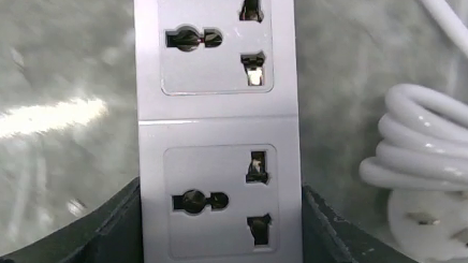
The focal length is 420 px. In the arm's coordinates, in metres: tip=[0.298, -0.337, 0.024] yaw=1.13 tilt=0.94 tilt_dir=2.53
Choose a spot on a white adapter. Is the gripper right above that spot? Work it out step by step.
White adapter: at (215, 5)
Spot straight below the gripper: (228, 192)
Error right in the image ≈ -0.009 m
Error up in the image ≈ 0.059 m
Image right, in the arm's axes = (cos(yaw), sin(yaw)) = (cos(1.13), sin(1.13)) = (0.427, 0.904)
Image up, in the arm's axes = (-sin(yaw), cos(yaw)) = (-0.904, 0.427)
Move = error right × image right + error up × image up = -0.009 × (0.427, 0.904) + 0.059 × (-0.904, 0.427) = (-0.057, 0.017) m
Goal = tip + move = (0.298, -0.337) + (-0.057, 0.017) = (0.241, -0.320) m
Distance to move = √((-0.057)² + 0.017²) = 0.059 m
Lined up (within 0.02 m)? 0.059 ≥ 0.02, so no
